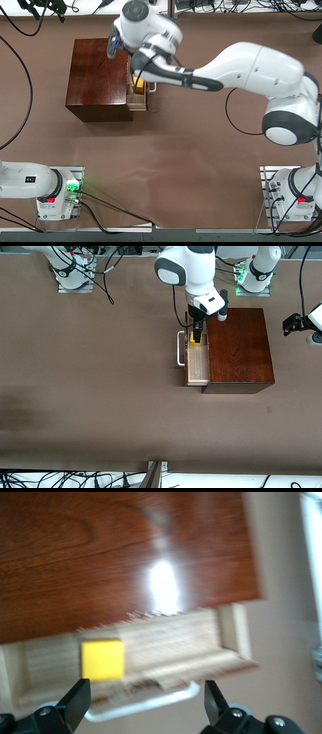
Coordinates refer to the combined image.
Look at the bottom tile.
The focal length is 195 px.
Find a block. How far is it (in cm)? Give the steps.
Location: (102, 659)
Endpoints: (81, 660), (123, 660)
Size in the image = 123 − 81 = 42 px
True size ≈ 5.6 cm
Distance from the camera = focal length × true size ÷ size in the image = 195 × 5.6 ÷ 42 = 26.0 cm
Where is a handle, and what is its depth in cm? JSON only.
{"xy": [151, 700], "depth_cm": 28.1}
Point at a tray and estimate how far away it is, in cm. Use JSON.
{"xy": [166, 638], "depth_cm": 31.6}
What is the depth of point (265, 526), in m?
0.477
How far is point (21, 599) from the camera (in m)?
0.197
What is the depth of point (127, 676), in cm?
27.2
